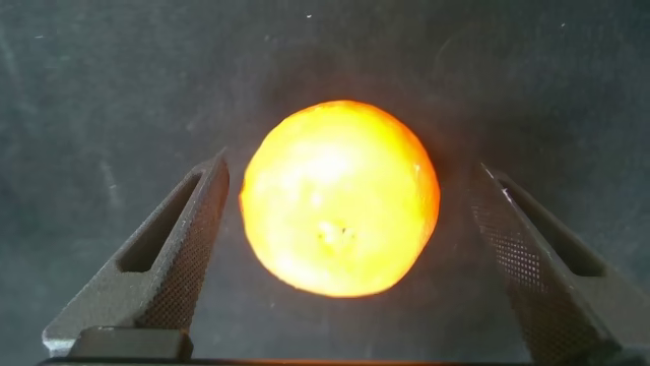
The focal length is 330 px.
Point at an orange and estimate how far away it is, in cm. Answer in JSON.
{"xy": [339, 196], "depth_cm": 10.2}
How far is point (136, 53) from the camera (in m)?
0.13
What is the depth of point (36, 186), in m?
0.17
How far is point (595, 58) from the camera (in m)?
0.12
